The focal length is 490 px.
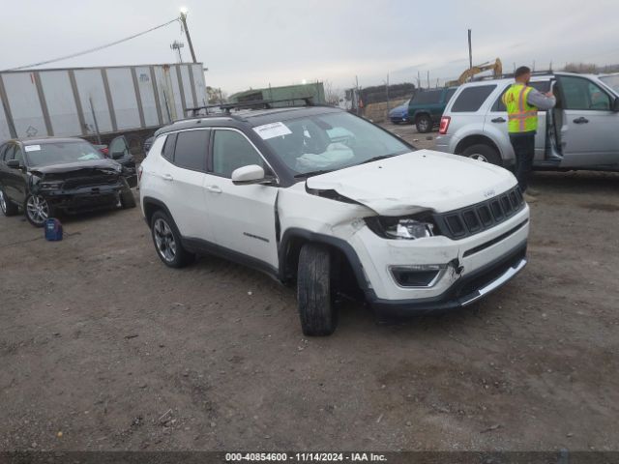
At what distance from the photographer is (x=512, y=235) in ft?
11.9

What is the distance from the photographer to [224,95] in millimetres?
44844

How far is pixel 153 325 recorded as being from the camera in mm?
4316

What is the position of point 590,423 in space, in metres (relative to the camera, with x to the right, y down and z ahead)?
(1.47, 1.01, 2.57)

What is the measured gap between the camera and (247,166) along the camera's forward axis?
3.78 meters

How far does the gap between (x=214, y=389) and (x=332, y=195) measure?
5.00ft

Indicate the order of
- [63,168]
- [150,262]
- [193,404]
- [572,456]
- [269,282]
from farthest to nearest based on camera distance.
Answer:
[63,168] → [150,262] → [269,282] → [193,404] → [572,456]

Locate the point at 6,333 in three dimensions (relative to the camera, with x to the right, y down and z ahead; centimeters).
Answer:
(-271, 91, 439)

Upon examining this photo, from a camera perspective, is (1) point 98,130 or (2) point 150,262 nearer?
(2) point 150,262

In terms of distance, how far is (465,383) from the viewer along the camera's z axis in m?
3.02

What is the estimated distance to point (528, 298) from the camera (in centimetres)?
404

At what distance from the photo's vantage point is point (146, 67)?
21031mm

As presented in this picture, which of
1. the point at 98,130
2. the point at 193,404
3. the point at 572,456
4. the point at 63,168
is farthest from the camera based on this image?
the point at 98,130

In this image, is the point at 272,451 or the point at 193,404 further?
the point at 193,404

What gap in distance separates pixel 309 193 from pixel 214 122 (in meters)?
1.66

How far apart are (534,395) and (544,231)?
3.49 meters

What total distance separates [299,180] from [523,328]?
198 centimetres

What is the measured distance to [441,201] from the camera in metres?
3.22

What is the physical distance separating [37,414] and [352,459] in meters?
2.06

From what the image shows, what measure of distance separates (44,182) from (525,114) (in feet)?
25.6

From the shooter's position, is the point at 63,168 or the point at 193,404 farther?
the point at 63,168

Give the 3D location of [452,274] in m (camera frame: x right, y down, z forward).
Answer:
(0.93, 0.28, 3.22)

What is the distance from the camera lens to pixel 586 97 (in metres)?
7.18
